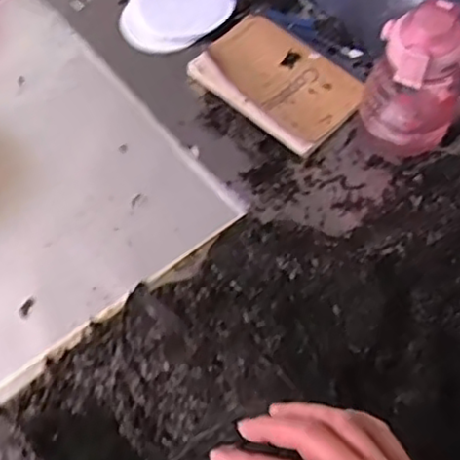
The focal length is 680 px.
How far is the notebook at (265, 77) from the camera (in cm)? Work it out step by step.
Opposite edges: (214, 40), (338, 129)
True size ≈ 20.7 cm
Size in pixels = √((338 - 214)² + (129 - 40)²) = 153 px
Depth = focal length × true size / size in pixels = 680 × 20.7 / 153 = 92.0 cm
